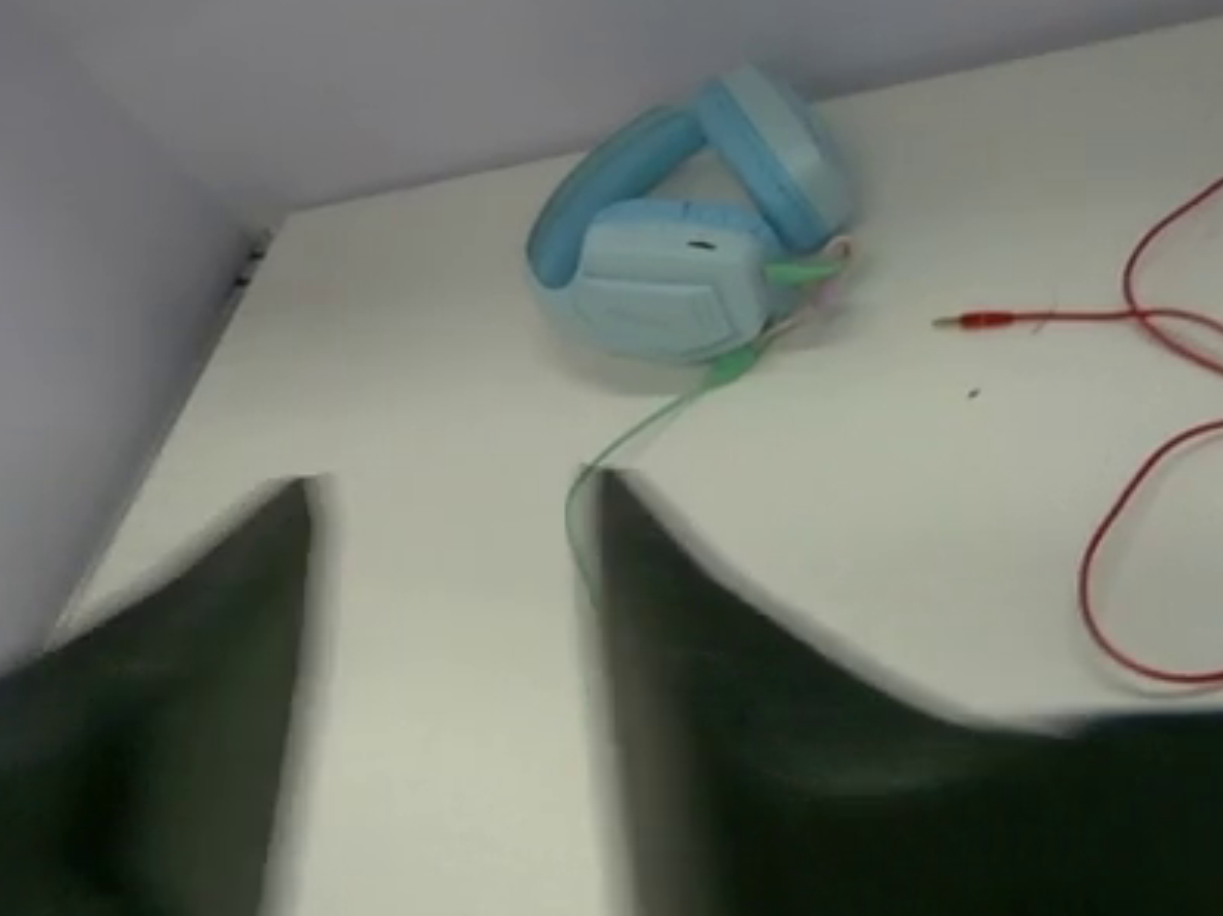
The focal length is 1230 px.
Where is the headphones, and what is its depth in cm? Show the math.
Position in the image: (659, 281)
Edge pixels: (563, 327), (821, 133)
Apparent span = √((821 − 563)² + (327 − 133)²) = 323 px
Real span ≈ 17.1 cm
Distance = focal length × real span ÷ apparent span = 1230 × 17.1 ÷ 323 = 65.1 cm
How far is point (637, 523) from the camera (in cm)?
12.0
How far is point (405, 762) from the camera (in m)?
0.624
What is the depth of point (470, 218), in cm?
90.0
